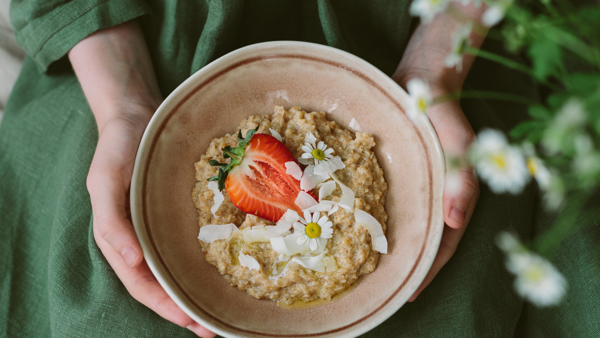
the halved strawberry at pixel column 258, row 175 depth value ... 268 mm
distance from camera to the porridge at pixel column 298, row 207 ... 274 mm
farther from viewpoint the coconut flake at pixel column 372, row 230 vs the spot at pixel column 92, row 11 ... the spot at pixel column 92, row 11
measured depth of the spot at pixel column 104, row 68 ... 318 mm
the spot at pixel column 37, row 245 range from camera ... 338 mm
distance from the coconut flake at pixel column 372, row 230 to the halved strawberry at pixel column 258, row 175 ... 68 mm
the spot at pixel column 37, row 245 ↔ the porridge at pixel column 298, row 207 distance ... 194 mm
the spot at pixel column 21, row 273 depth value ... 334 mm
